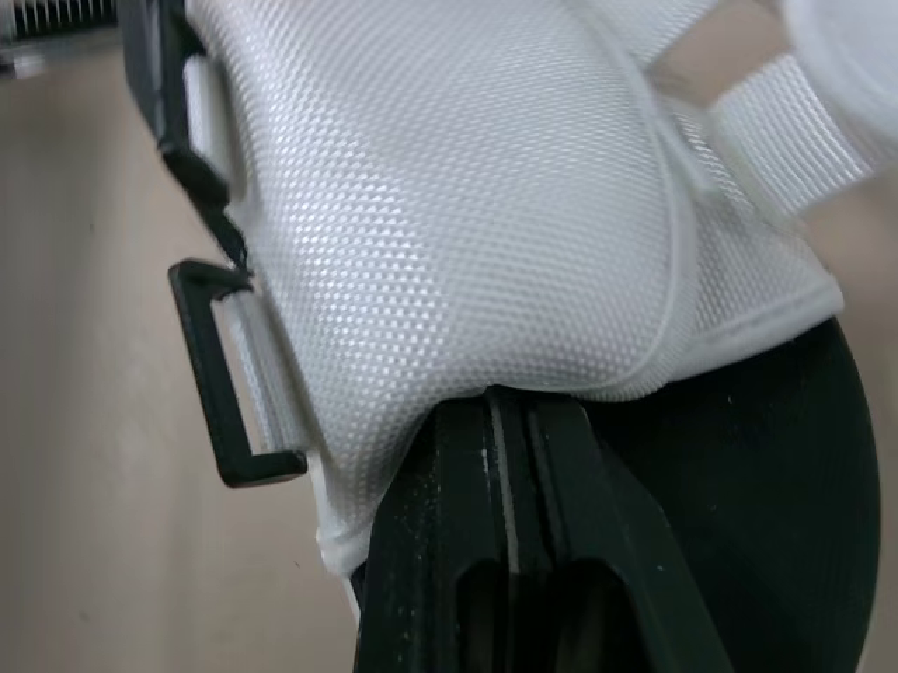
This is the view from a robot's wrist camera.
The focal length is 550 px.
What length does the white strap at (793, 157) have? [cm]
Looks like 2.6 centimeters.
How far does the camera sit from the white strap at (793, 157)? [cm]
Roughly 9.7 centimeters from the viewpoint.
